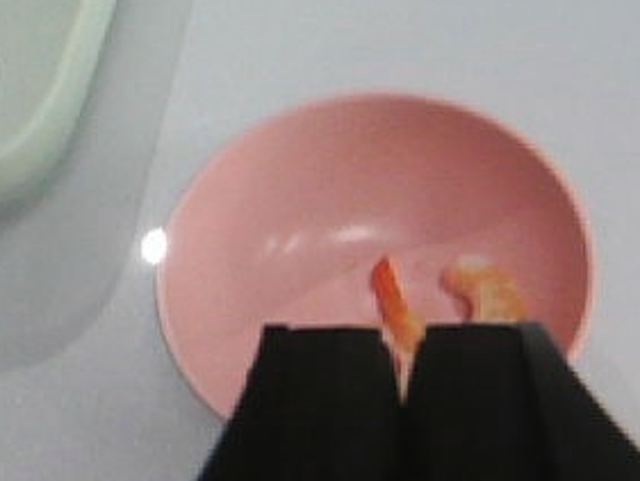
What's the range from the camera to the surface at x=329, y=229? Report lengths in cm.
40.2 cm
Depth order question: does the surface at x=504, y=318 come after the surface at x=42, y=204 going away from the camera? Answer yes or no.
no
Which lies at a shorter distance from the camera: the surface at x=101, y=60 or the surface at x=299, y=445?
the surface at x=299, y=445
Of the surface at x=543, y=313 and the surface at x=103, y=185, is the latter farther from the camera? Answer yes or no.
yes
